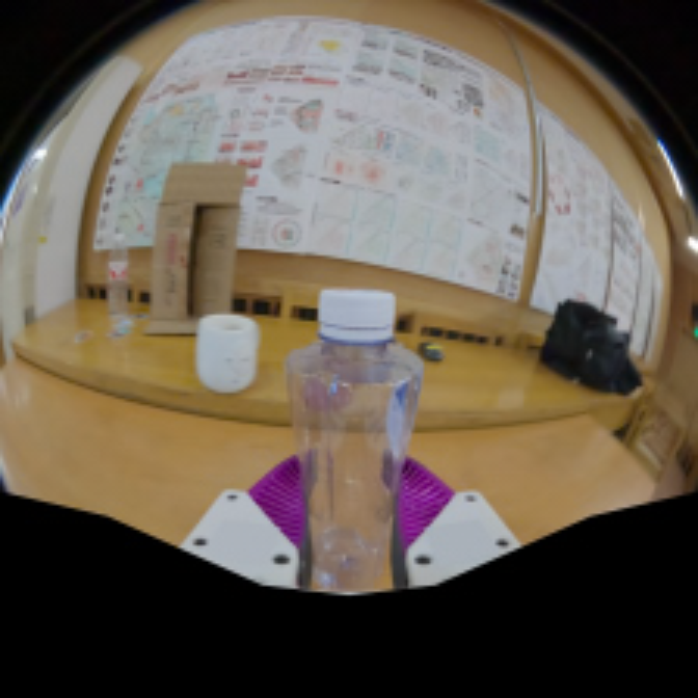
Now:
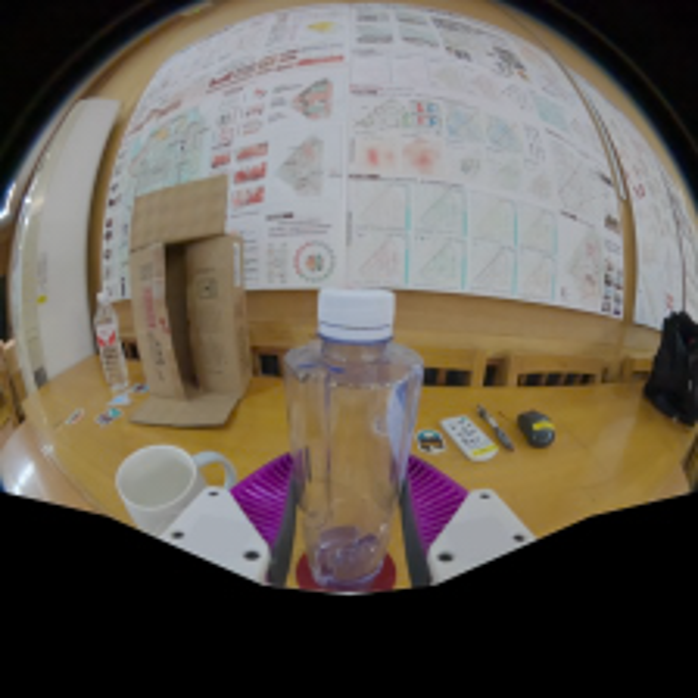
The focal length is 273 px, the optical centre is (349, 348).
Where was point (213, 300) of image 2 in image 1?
[221, 250]
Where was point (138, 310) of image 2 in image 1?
[160, 249]
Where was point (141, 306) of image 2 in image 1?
[164, 247]
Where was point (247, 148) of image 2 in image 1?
[250, 142]
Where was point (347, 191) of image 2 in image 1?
[317, 189]
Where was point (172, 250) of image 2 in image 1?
[193, 210]
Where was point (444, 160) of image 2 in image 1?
[387, 176]
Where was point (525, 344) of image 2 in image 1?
[427, 307]
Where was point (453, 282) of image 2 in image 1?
[378, 258]
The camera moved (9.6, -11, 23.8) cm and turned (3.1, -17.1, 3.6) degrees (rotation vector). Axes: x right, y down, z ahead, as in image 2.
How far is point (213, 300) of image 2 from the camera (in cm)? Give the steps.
Same point in image 1: (221, 250)
Lens distortion: too large to triangulate
Depth ≈ 42.7 cm
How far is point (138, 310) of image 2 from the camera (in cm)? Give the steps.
Same point in image 1: (160, 249)
Lens distortion: too large to triangulate
Depth ≈ 39.1 cm
